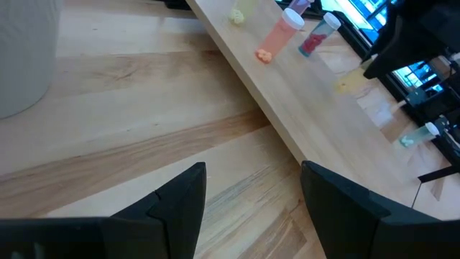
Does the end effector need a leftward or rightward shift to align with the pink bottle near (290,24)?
right
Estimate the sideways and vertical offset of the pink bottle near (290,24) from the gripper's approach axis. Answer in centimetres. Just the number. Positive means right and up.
5.2, 7.9
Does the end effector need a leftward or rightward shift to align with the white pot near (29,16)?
left
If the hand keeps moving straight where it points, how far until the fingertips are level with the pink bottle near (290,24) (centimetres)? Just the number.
17.9
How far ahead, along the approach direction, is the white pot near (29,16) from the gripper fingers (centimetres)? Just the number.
4.6
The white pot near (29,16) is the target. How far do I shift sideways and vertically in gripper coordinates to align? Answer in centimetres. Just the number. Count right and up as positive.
-12.3, 7.2
